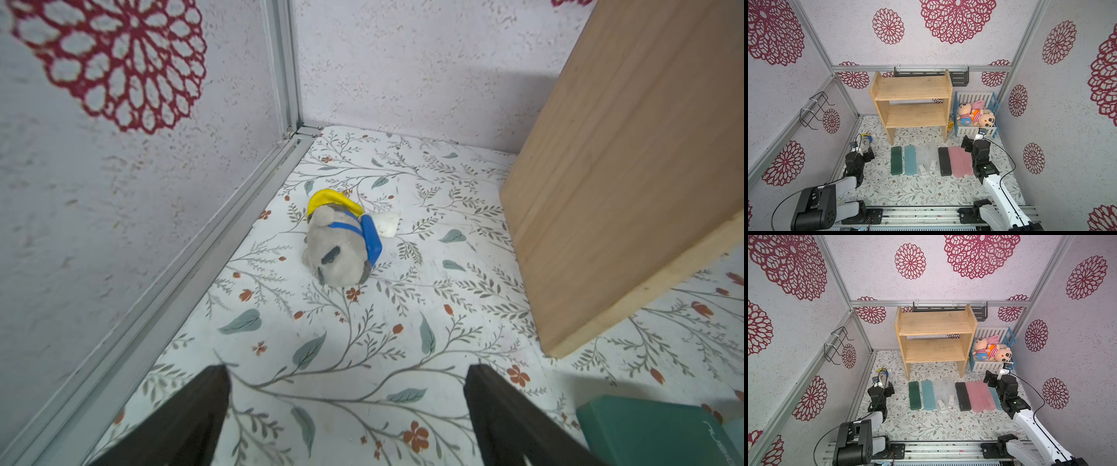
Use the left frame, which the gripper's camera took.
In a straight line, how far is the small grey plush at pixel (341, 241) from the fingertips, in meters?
0.138 meters.
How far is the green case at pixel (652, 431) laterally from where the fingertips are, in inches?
7.3 inches right.
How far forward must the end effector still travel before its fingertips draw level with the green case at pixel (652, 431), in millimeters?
29 millimeters.
